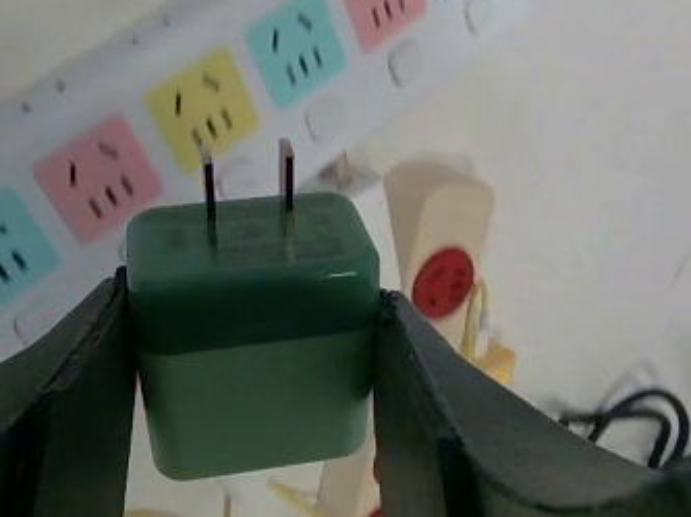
> For my depth test, please say which of the spot at <588, 52> and the spot at <52, 187> is the farther object.
the spot at <588, 52>
> Please compare the spot at <123, 277> and the spot at <573, 102> and say which is nearer to the camera.
the spot at <123, 277>
> How far from the spot at <573, 102> is the spot at <52, 187>? No need to be exact.
roughly 29 centimeters
> In three-dimensional space, how far apart are the spot at <131, 15> and the spot at <534, 472>? No need to be exact.
roughly 25 centimeters
> Which one is more distant from the lens: the spot at <532, 304> or the spot at <534, 472>?
the spot at <532, 304>
> What distance is the spot at <131, 15> from the camera at? No need to be exact.
roughly 27 centimeters
